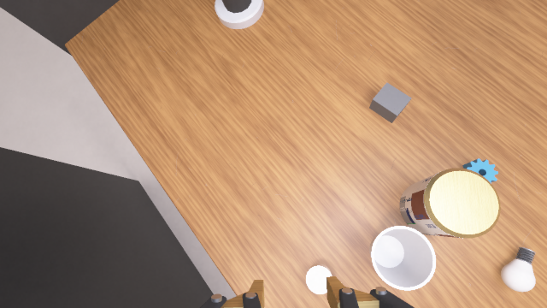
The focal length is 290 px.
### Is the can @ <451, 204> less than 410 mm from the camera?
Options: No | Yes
Yes

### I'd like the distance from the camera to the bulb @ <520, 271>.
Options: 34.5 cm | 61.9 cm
34.5 cm

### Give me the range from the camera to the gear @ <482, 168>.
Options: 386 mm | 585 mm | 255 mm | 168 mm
386 mm

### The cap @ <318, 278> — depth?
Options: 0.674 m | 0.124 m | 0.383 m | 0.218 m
0.383 m

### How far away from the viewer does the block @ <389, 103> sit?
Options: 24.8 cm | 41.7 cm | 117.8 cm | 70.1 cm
41.7 cm

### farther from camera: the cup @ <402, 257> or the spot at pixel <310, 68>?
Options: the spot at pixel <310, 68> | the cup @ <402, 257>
the spot at pixel <310, 68>

